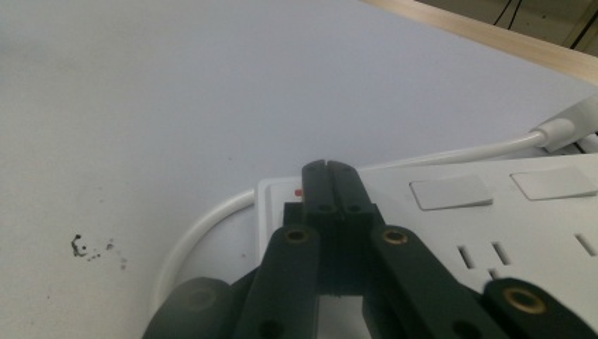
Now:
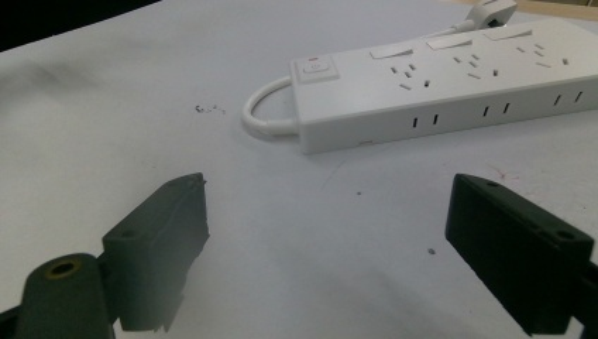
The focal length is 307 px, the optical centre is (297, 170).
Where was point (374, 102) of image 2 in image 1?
out of view
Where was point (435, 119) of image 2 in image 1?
out of view
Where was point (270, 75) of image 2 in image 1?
[225, 167]
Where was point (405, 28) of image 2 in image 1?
[443, 94]
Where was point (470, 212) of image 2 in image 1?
on the gripper
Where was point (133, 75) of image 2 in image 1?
out of view
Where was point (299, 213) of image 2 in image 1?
out of view
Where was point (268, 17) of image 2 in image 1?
[239, 33]
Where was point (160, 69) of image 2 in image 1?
[44, 117]
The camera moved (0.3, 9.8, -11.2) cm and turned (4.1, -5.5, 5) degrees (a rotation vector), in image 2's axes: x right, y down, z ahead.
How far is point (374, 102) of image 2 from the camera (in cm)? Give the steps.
Match in image 1: out of view, so can't triangulate
Estimated depth ≈ 18.3 cm
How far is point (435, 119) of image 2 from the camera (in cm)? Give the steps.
Match in image 1: out of view, so can't triangulate
Estimated depth ≈ 18.5 cm
